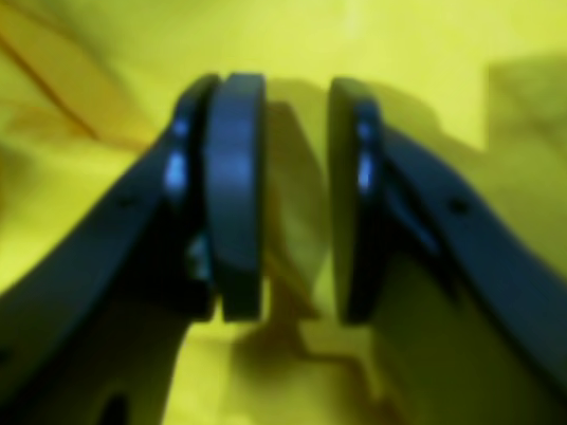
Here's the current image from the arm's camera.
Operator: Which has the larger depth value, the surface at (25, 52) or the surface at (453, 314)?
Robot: The surface at (25, 52)
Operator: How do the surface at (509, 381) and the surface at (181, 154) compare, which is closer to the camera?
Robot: The surface at (509, 381)
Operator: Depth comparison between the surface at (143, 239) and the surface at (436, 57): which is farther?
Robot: The surface at (436, 57)
